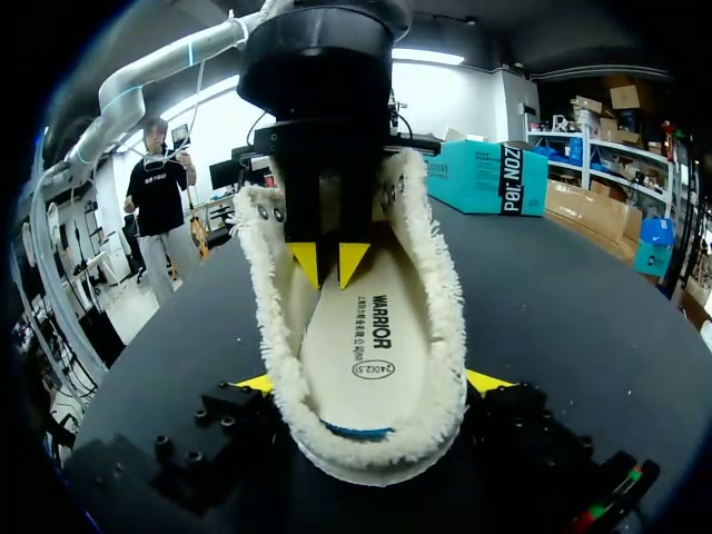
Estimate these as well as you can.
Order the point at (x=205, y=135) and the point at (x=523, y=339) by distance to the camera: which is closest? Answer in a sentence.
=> That's the point at (x=523, y=339).
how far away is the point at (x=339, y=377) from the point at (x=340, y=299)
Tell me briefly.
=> Estimated: 57 millimeters.
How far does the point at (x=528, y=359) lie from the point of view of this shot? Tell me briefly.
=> About 115 millimeters from the camera.
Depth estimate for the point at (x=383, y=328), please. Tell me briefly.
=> 108 millimeters.
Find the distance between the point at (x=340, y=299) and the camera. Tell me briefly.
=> Around 136 millimeters.
